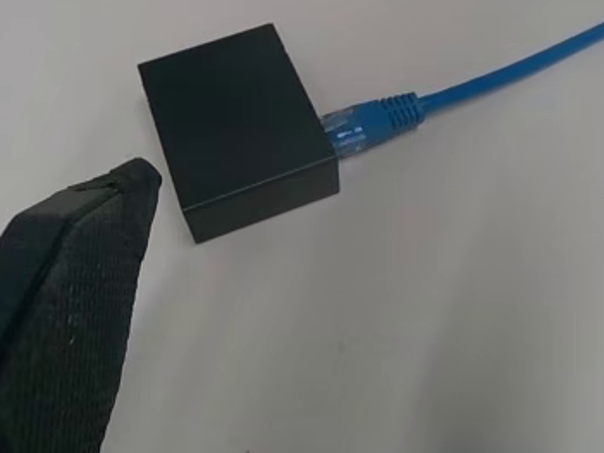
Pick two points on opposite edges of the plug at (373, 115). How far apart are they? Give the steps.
Real size ≈ 1.2 cm
Edges: (368, 101), (384, 141)
Apparent size = √((384 - 368)² + (141 - 101)²) = 43 px
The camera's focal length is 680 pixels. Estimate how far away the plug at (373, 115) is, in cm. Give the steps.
Distance = focal length × real size / apparent size = 680 × 1.2 / 43 = 19.0 cm
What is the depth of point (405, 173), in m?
0.20
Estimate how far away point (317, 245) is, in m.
0.19
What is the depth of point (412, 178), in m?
0.20
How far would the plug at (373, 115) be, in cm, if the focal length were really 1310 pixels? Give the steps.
Distance = focal length × real size / apparent size = 1310 × 1.2 / 43 = 36.6 cm
